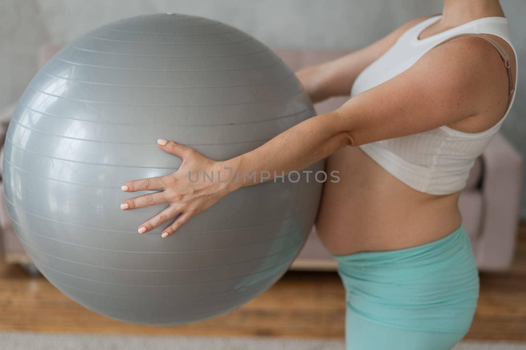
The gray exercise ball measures 61 centimetres across.
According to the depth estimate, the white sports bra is 176 centimetres from the camera.
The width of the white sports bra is 32 centimetres.
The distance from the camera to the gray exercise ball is 156 centimetres.
